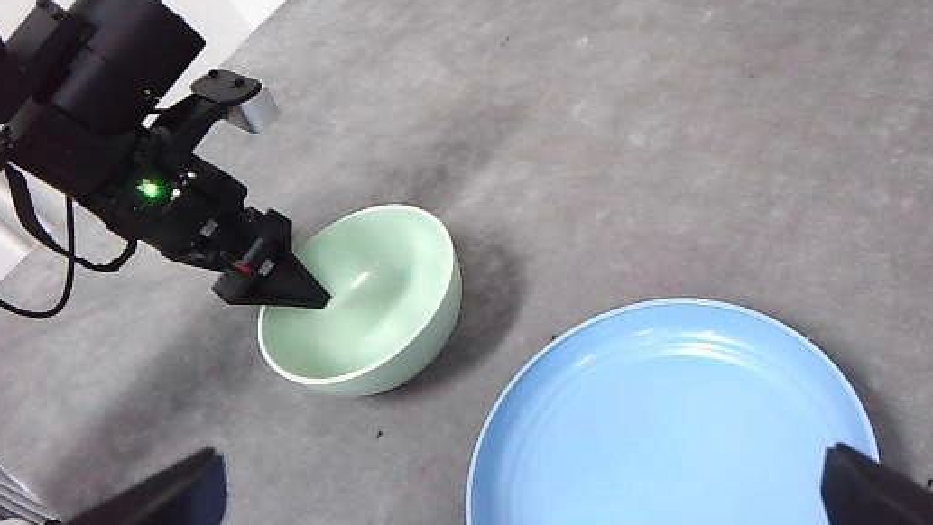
gripper nearer the bowl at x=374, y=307 vs the plate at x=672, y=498: the plate
